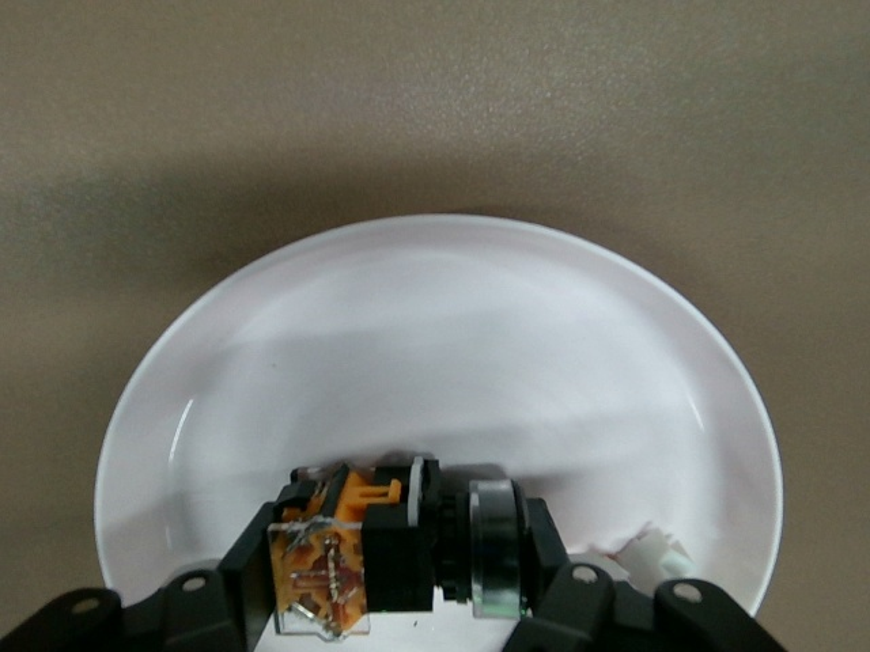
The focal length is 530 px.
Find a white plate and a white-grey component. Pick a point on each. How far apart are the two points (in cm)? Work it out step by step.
White plate: pixel (460, 338), depth: about 14.2 cm
White-grey component: pixel (496, 598), depth: about 13.3 cm
Offset in the image plane: about 6.6 cm
Depth offset = 14.2 - 13.3 = 0.9 cm
Total distance = sqrt(offset in the image plane^2 + depth offset^2) = sqrt(6.6^2 + 0.9^2) = 6.7 cm
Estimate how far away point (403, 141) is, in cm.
13.1
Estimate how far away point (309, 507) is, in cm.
13.9
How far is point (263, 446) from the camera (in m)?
0.15
